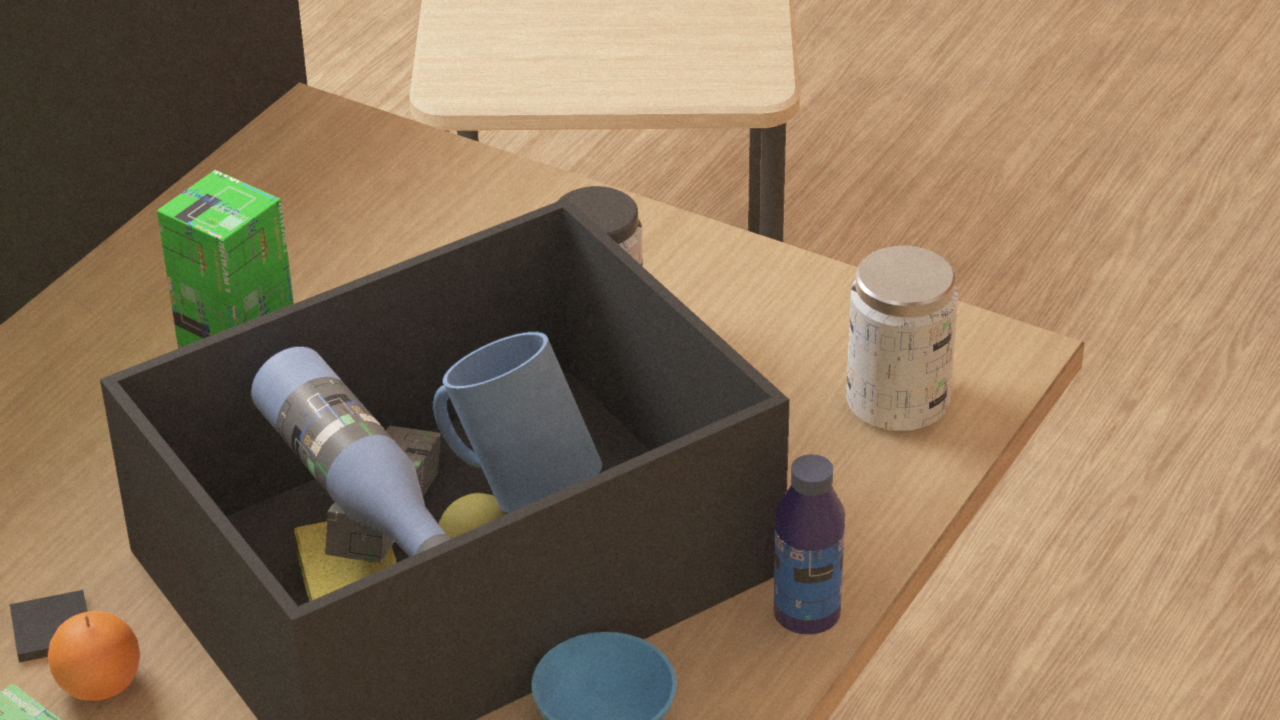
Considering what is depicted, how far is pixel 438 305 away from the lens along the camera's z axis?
2.094 metres

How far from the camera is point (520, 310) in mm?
2148

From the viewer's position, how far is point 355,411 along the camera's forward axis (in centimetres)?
193.5

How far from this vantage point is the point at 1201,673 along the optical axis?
2949mm

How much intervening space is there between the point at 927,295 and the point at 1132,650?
1021 millimetres

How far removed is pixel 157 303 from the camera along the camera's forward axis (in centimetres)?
230.2

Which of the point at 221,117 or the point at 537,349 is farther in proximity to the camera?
the point at 221,117

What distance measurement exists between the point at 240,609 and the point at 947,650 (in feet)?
4.237

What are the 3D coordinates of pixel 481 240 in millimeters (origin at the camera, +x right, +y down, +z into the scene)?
(-122, -92, 2083)

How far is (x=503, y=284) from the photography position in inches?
83.53

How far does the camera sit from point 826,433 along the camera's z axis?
215.9 cm

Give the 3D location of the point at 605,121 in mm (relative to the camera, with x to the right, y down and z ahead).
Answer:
(-38, -266, 3008)

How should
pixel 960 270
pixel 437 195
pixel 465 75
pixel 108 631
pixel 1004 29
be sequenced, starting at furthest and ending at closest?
pixel 1004 29 > pixel 960 270 > pixel 465 75 > pixel 437 195 > pixel 108 631

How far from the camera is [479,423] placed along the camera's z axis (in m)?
1.951

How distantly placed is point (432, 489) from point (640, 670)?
26.9cm

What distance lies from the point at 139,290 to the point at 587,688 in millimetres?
623

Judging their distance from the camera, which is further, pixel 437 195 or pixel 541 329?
pixel 437 195
